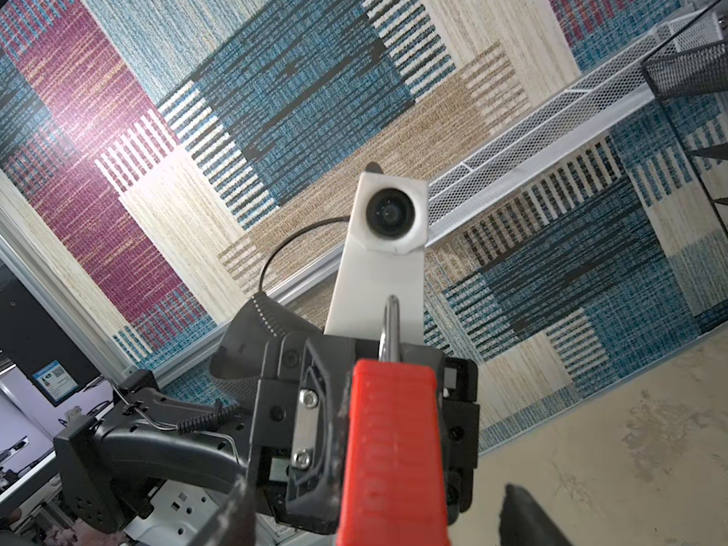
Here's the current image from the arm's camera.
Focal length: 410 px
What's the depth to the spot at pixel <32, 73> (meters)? 0.63 m
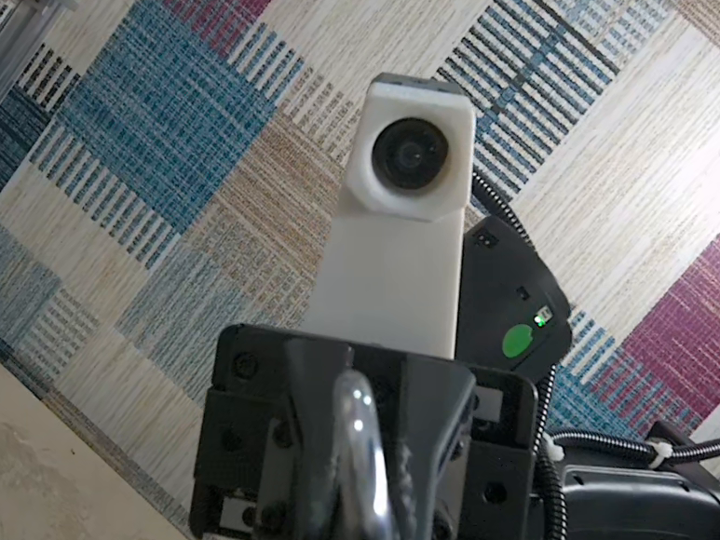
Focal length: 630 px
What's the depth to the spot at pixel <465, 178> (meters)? 0.18 m
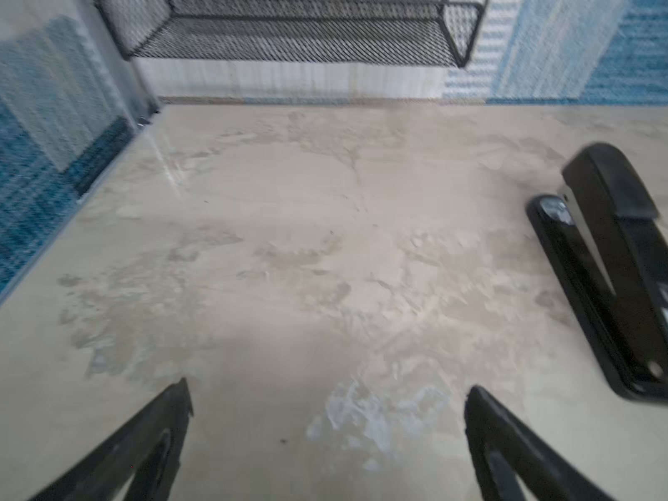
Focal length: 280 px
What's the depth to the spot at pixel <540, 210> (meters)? 0.24 m
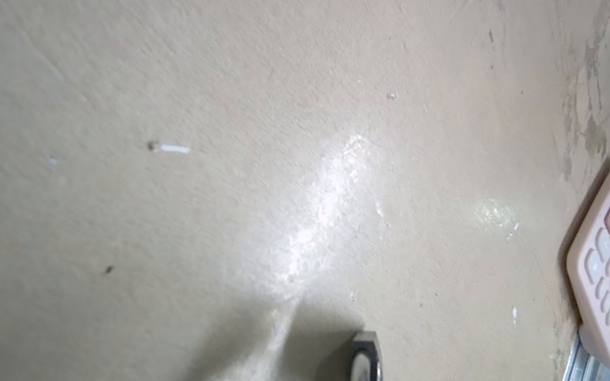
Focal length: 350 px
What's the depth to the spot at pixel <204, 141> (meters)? 0.10 m
